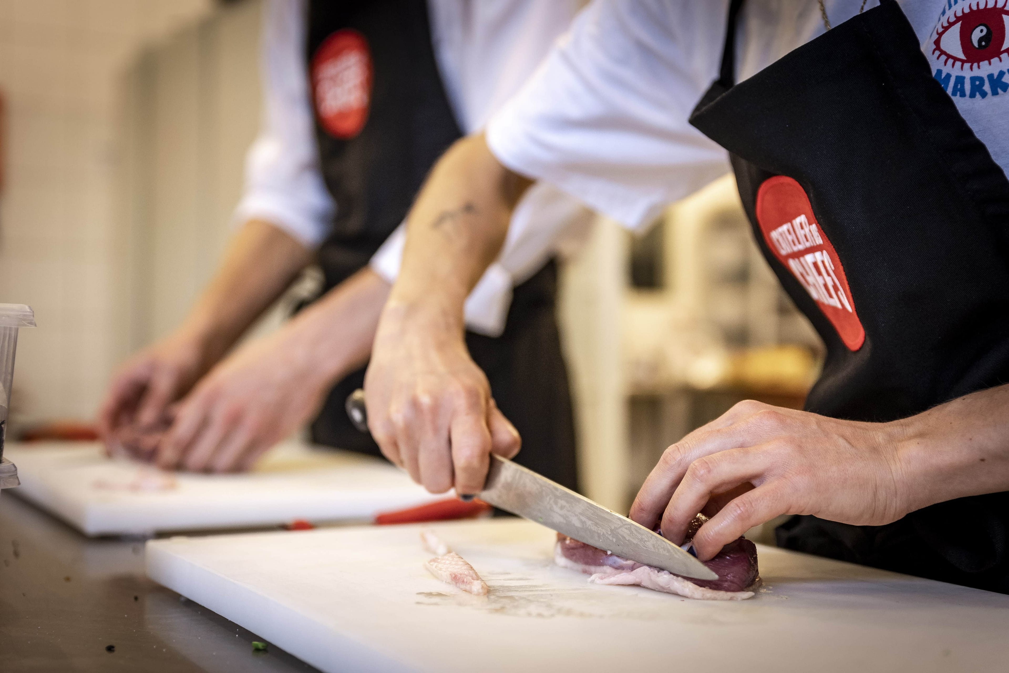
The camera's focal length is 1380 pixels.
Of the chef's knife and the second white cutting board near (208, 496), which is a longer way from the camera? The second white cutting board.
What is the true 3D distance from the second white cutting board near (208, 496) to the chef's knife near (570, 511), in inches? 16.6 inches.
